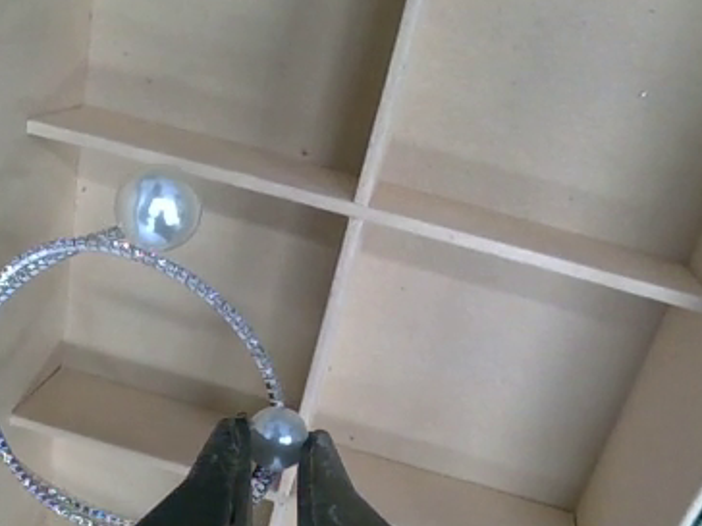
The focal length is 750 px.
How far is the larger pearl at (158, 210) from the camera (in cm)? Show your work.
True size ≈ 1.4 cm
Edge pixels: (138, 176), (179, 246)
Apparent size = √((179 - 138)² + (246 - 176)²) = 81 px
Distance from the camera = focal length · true size / apparent size = 750 · 1.4 / 81 = 13.0 cm
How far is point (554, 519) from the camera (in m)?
0.213
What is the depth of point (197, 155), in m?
0.174
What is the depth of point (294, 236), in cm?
20.3
